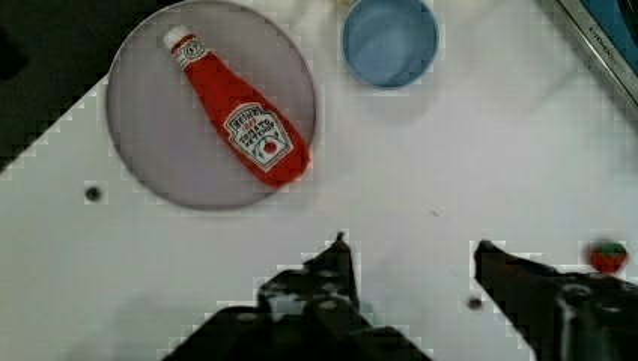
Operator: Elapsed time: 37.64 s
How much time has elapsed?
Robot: The elapsed time is 37.64 seconds.
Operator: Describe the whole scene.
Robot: A white surface is seen from above, with a red Heinz tomato ketchup bottle lying on a round mauve-grey plate and a blue cup or bowl nearby. A small red object with some green sits at the right edge, and part of a blue and silvery object shows in the upper right corner. Dark gripper fingers reach in from the bottom.
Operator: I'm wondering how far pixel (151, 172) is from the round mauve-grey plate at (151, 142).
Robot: 35 mm
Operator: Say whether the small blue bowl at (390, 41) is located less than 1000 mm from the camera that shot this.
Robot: Yes
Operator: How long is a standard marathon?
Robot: About 42.2 kilometers
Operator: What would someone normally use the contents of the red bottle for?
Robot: Ketchup is normally used as a condiment to add flavor to foods such as fries and burgers.
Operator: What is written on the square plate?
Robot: The plate is round rather than square, and no writing is visible on it.
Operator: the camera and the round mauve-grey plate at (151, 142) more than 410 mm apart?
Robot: Yes
